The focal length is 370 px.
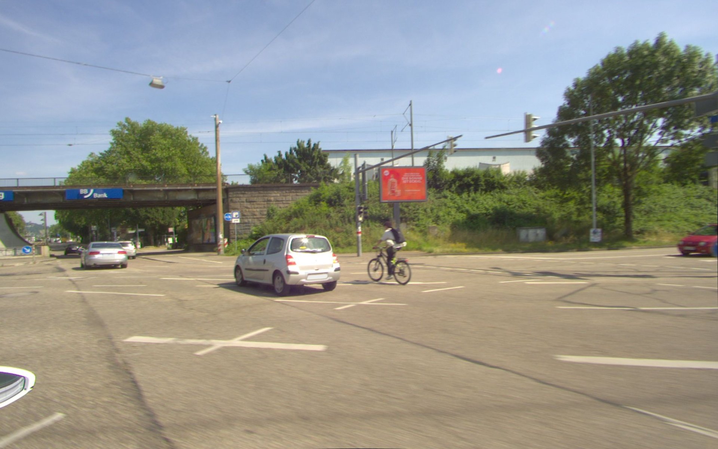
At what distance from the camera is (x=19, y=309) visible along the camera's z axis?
6.93 m

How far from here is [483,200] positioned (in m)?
35.0

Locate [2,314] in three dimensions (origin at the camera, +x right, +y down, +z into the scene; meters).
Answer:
(-6.36, 1.42, 6.54)

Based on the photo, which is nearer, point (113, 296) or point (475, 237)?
point (113, 296)

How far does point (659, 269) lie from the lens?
508 inches

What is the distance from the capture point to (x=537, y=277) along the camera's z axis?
38.7ft

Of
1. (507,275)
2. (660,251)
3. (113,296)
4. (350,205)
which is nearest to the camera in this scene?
(113,296)

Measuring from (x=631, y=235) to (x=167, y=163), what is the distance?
65.9 meters

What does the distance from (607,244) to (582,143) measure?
8817 millimetres

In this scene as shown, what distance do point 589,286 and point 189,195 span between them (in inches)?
1411

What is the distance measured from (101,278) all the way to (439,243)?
20.1m

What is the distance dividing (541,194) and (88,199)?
145ft

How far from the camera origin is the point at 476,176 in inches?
1406

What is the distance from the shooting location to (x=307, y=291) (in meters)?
9.29

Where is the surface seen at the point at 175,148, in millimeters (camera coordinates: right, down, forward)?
(-32458, -14023, 64871)

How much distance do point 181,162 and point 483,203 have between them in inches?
2155

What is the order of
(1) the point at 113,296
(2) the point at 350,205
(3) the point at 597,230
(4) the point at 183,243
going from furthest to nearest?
1. (4) the point at 183,243
2. (2) the point at 350,205
3. (3) the point at 597,230
4. (1) the point at 113,296

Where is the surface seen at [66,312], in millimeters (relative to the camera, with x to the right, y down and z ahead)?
(-5303, 1413, 6648)

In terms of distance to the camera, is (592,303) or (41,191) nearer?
(592,303)

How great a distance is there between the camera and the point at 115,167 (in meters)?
65.5

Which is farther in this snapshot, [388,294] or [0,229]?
[0,229]

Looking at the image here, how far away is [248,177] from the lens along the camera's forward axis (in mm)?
36237

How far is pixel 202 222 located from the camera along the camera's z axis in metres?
39.8
